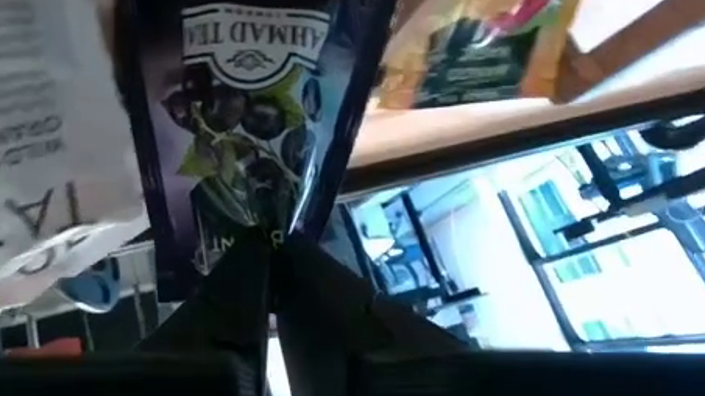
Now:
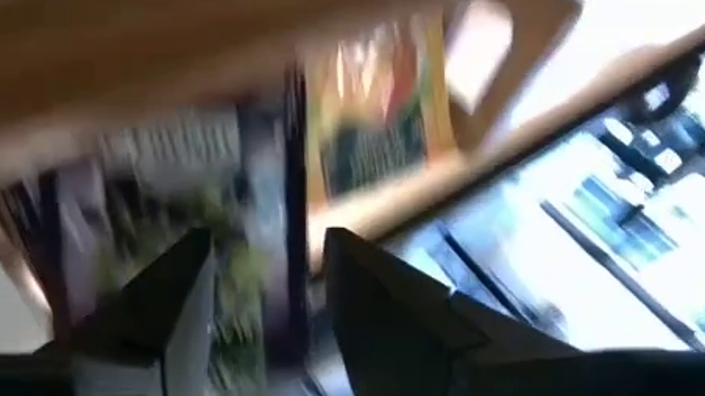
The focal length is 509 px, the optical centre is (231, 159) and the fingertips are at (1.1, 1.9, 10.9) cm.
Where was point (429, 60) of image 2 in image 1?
out of view
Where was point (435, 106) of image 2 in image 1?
[556, 35]
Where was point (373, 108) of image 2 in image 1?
[502, 7]
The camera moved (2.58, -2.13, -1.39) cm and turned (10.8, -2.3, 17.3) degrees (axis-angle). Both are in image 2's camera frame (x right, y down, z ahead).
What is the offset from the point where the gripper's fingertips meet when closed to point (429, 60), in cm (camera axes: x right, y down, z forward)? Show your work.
Same point in image 1: out of view, so can't triangulate
Depth ≈ 16.7 cm
Right of the camera = (x − centre x) × depth ÷ focal length = (429 − 231) × 16.7 ÷ 509 = 6.5 cm
Down from the camera = (y − centre y) × depth ÷ focal length = (60 − 159) × 16.7 ÷ 509 = -3.2 cm
From the fingertips = (right, down, depth) − fingertips = (6.5, -3.2, 16.7) − (1.1, 1.9, 10.9) = (5.4, -5.1, 5.8) cm
If I closed now, would that point be between the fingertips? no
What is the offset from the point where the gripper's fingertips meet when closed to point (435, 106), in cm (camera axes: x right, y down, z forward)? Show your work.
Same point in image 1: (556, 35)
Lens distortion: small
Without the rotation = (556, 35) rotated by (-10.8, 2.3, -17.3) degrees = (533, 39)
Shift in x = 533 − 435 = 98 px
Pixels from centre = 533 − 231 = 302 px
Depth = (focal length × move right − pixels from centre × move ahead) ÷ shift = (509 × 2.58 − 302 × (-1.39)) ÷ 98 = (1313.22 − (-419.78)) ÷ 98 = 1733 ÷ 98 = 17.7 cm
Right of the camera = (x − centre x) × depth ÷ focal length = (435 − 231) × 17.7 ÷ 509 = 7.1 cm
Down from the camera = (y − centre y) × depth ÷ focal length = (106 − 159) × 17.7 ÷ 509 = -1.8 cm
From the fingertips = (right, down, depth) − fingertips = (7.1, -1.8, 17.7) − (1.1, 1.9, 10.9) = (6.0, -3.7, 6.8) cm
If I closed now, would that point be between the fingertips? no
